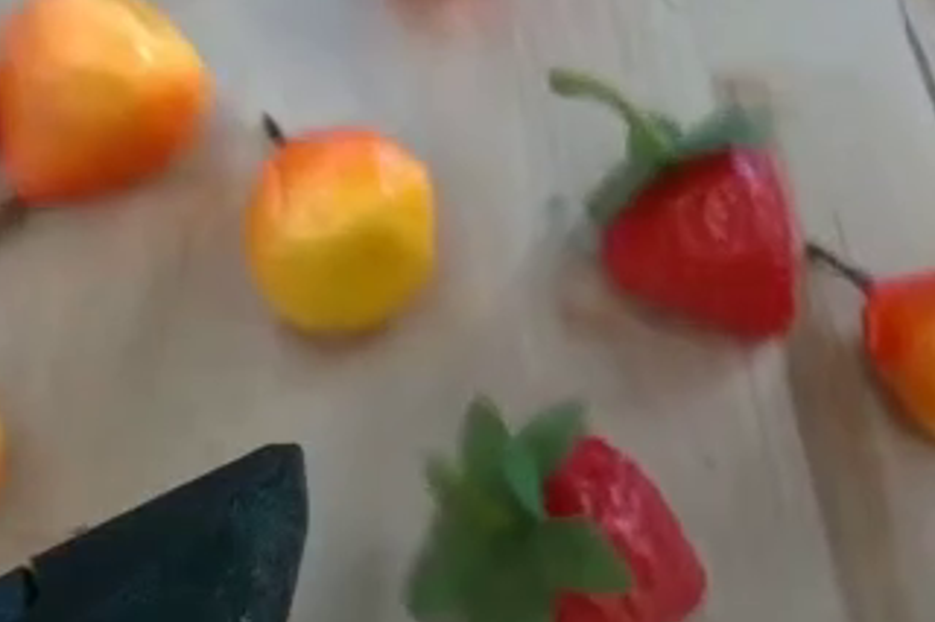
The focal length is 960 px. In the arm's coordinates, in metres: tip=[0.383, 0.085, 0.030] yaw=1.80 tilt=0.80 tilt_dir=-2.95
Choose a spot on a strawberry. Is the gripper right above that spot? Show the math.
Strawberry: pixel (556, 570)
Where the gripper would land: (652, 521)
Error right in the image ~ -0.012 m
Error up in the image ~ -0.007 m
Image right, in the arm's axes = (cos(yaw), sin(yaw)) = (cos(1.80), sin(1.80)) = (-0.227, 0.974)
Image up, in the arm's axes = (-sin(yaw), cos(yaw)) = (-0.974, -0.227)
Move = error right * image right + error up * image up = -0.012 * (-0.227, 0.974) + (-0.007) * (-0.974, -0.227) = (0.010, -0.010) m
Target = tip + move = (0.383, 0.085) + (0.010, -0.010) = (0.393, 0.075) m
Length of the move = sqrt(0.010**2 + (-0.010)**2) = 0.014 m
Lined up (within 0.02 m)? 0.014 < 0.02, so yes
